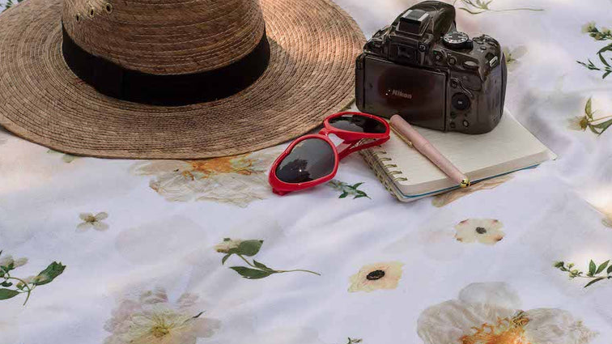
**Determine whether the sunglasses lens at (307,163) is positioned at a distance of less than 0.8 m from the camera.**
no

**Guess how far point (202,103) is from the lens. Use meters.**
roughly 1.33 m

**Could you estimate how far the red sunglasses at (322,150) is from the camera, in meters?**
roughly 1.27 m

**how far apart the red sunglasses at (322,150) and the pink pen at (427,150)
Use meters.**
roughly 0.09 m

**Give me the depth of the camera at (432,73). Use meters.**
roughly 1.28 m

